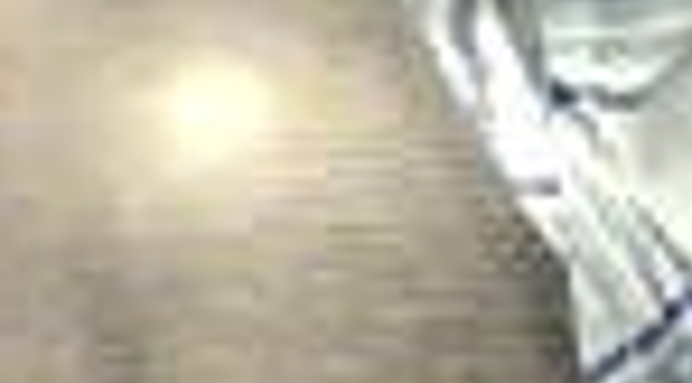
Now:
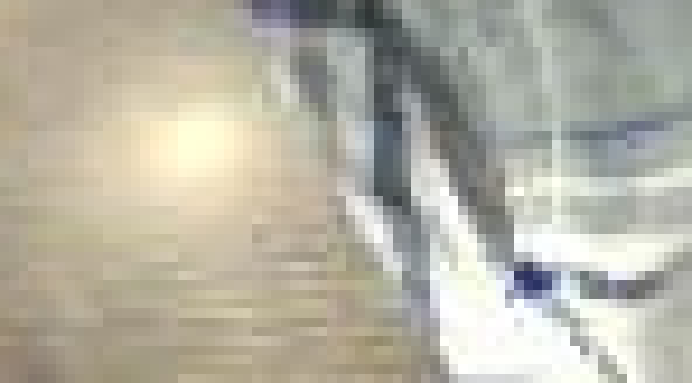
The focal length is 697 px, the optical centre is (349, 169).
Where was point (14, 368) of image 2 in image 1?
[125, 288]
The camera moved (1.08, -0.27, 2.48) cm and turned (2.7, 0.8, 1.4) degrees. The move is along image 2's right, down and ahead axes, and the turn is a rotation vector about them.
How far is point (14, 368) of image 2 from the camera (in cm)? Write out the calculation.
In image 1: (125, 288)
Lens distortion: too large to triangulate
Depth by eye ≈ 11.2 cm
